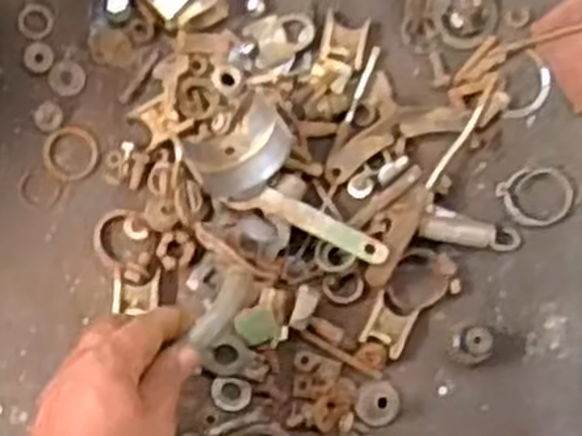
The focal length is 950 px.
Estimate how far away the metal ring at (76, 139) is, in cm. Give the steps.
Endpoints: (71, 125), (71, 183)
Actual size ≈ 3.8 cm
Size in pixels = 183 − 125 = 58 px
Depth = focal length × actual size / size in pixels = 950 × 3.8 / 58 = 62.2 cm
